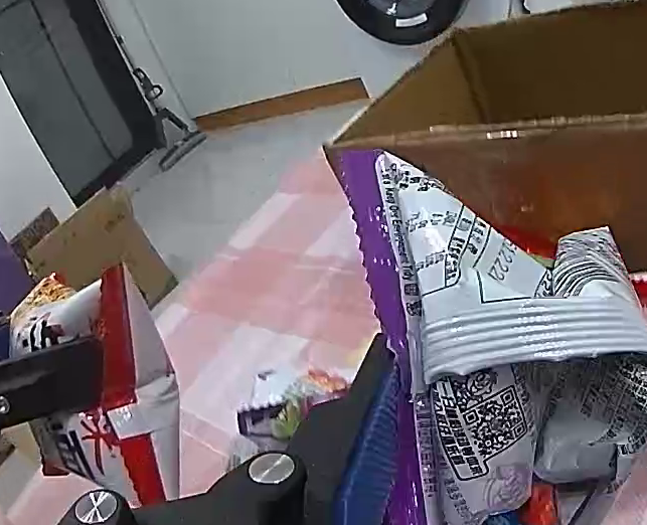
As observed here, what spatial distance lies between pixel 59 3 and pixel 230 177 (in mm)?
1316

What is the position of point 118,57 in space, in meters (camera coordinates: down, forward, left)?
(-0.962, 2.888, 1.093)

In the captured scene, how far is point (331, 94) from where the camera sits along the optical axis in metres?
2.456

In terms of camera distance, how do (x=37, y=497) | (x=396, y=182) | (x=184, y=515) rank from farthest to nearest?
1. (x=37, y=497)
2. (x=396, y=182)
3. (x=184, y=515)

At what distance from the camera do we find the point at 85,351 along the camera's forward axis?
0.258 meters

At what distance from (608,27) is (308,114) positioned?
2284mm

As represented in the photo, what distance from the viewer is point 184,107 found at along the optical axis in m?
3.129

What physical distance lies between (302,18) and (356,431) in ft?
7.750

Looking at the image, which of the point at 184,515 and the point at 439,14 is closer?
the point at 184,515

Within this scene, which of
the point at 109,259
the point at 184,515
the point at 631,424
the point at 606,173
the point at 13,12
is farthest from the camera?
the point at 13,12

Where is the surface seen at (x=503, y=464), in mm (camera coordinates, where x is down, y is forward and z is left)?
(41, 116, -34)

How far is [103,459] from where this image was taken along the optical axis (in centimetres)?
26.1

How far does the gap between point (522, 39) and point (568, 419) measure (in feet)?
1.124

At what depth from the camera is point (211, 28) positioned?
2611 mm

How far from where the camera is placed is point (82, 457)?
10.35 inches

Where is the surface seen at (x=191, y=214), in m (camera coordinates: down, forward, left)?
(-0.169, 2.332, 0.512)

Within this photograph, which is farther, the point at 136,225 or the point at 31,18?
the point at 31,18

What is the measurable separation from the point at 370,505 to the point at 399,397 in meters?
0.027

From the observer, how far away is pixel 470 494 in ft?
0.382

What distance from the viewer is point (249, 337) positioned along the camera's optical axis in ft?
1.484

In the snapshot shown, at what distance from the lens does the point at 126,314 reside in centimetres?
26.1

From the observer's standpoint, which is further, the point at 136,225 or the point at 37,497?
the point at 136,225

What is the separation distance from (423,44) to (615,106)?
5.556ft
